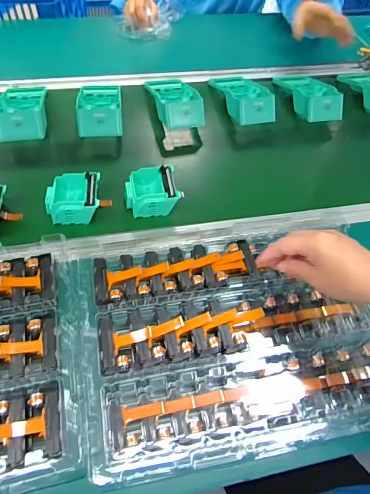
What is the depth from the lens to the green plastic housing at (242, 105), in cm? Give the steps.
Edges: (208, 82), (275, 121)
Real size parallel to the image plane ≈ 16.2 cm
Size in pixels = √((275 − 208)² + (121 − 82)²) = 78 px
Focal length ≈ 350 px
Distance = focal length × real size / size in pixels = 350 × 16.2 / 78 = 72.7 cm
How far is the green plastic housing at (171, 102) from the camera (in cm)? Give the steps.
Edges: (146, 82), (204, 125)
Real size parallel to the image plane ≈ 14.8 cm
Size in pixels = √((204 − 146)² + (125 − 82)²) = 72 px
Distance = focal length × real size / size in pixels = 350 × 14.8 / 72 = 71.9 cm
